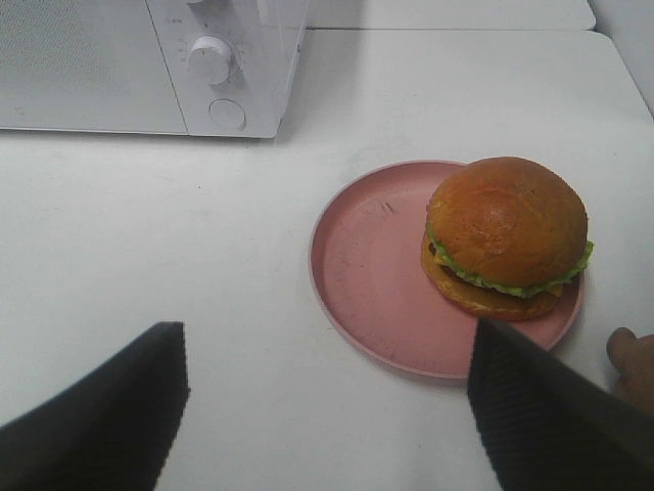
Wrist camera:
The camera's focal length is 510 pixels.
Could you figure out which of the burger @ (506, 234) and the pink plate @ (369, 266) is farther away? the pink plate
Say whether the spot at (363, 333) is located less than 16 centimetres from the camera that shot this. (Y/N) N
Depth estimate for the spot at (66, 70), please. around 48.8 centimetres
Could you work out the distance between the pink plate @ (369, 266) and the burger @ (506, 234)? around 13.6 centimetres
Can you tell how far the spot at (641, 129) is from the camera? around 54.5 centimetres
